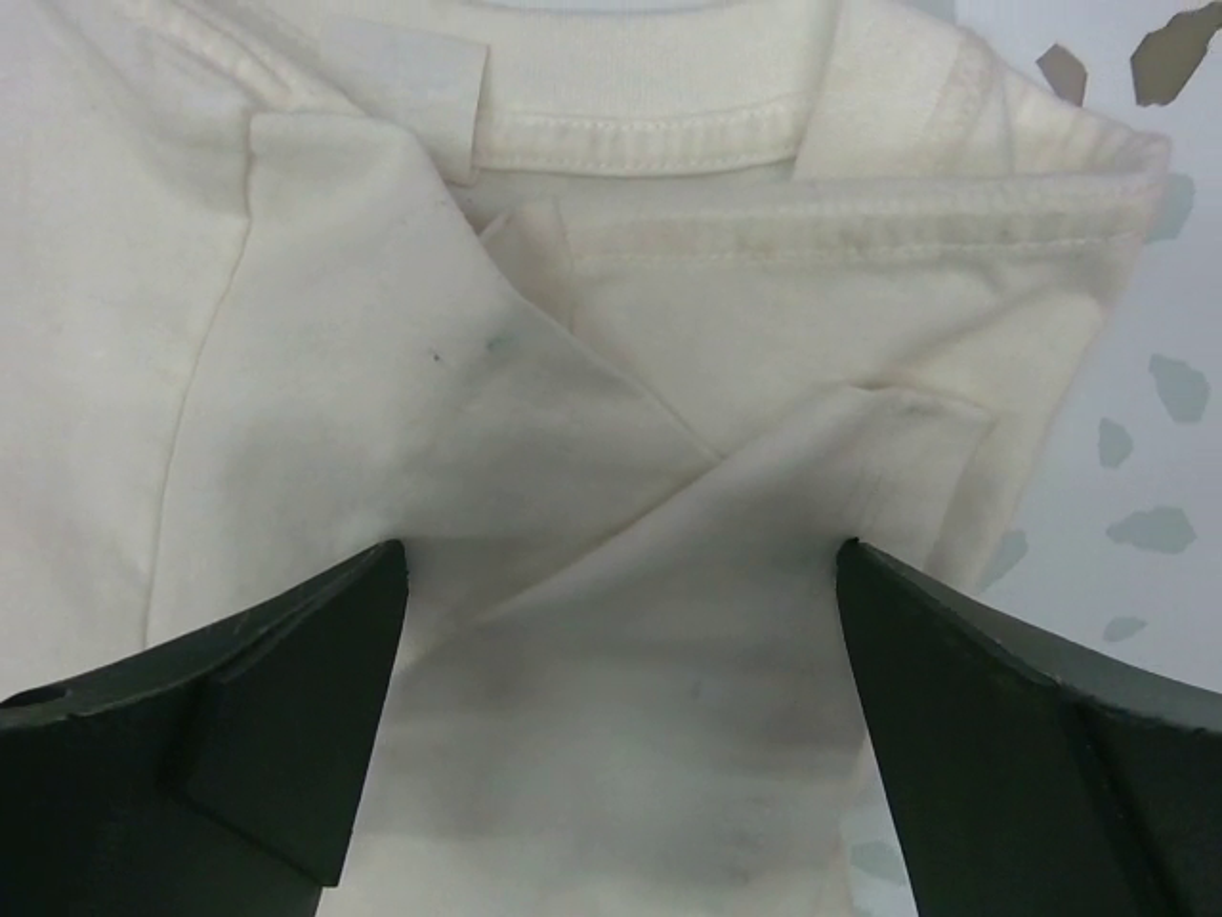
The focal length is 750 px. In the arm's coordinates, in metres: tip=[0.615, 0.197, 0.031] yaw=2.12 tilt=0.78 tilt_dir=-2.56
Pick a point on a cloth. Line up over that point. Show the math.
Cloth: pixel (757, 281)
Where the gripper would land: (619, 560)
Error right in the image ≈ 0.026 m
Error up in the image ≈ 0.053 m
Image right, in the arm's axes = (cos(yaw), sin(yaw)) = (cos(2.12), sin(2.12)) = (-0.522, 0.853)
Image up, in the arm's axes = (-sin(yaw), cos(yaw)) = (-0.853, -0.522)
Move = error right × image right + error up × image up = 0.026 × (-0.522, 0.853) + 0.053 × (-0.853, -0.522) = (-0.059, -0.005) m
Goal = tip + move = (0.615, 0.197) + (-0.059, -0.005) = (0.556, 0.192) m
Distance to move = √((-0.059)² + (-0.005)²) = 0.059 m
Lined up before the move (within 0.02 m)? 0.059 ≥ 0.02, so no
